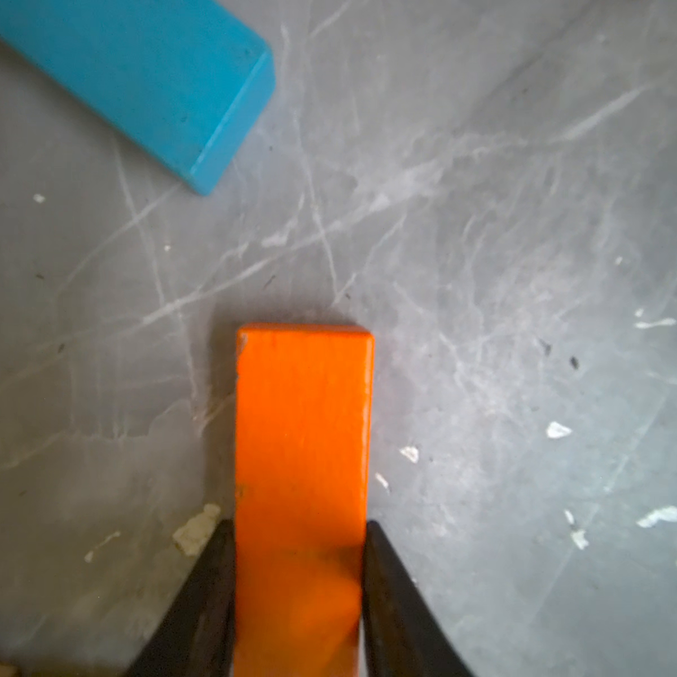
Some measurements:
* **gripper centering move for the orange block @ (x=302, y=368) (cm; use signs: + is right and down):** +0.2, -4.6
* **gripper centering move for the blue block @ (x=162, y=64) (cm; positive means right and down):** -2.5, -9.8
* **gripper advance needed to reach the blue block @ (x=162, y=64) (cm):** 2.5
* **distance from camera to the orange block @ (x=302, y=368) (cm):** 7.8
